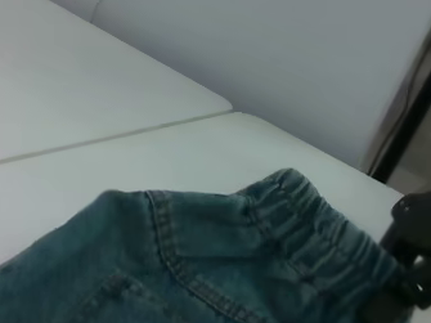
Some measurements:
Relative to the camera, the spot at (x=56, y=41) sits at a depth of 84.5 centimetres.
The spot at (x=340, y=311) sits 46.6 centimetres from the camera.
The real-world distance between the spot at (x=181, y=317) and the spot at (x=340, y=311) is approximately 10.2 centimetres.
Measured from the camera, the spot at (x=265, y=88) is 91.0 centimetres away.
